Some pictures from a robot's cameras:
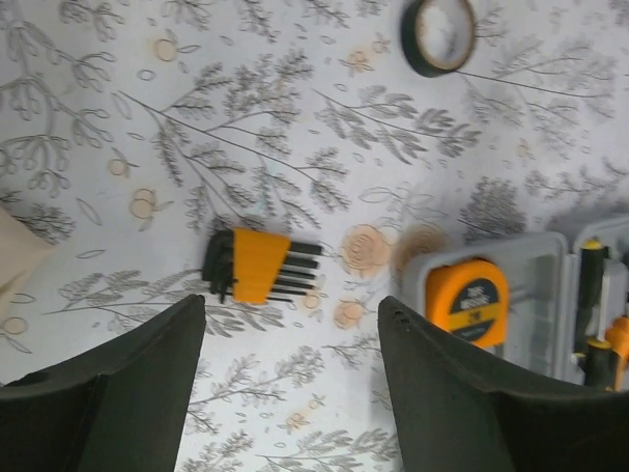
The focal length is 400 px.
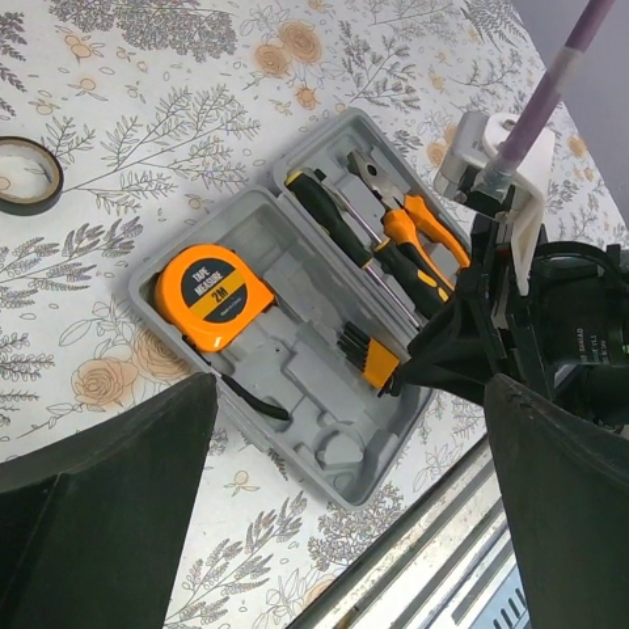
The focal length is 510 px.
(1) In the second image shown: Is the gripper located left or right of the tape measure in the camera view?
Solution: right
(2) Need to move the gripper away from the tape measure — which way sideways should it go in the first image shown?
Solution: left
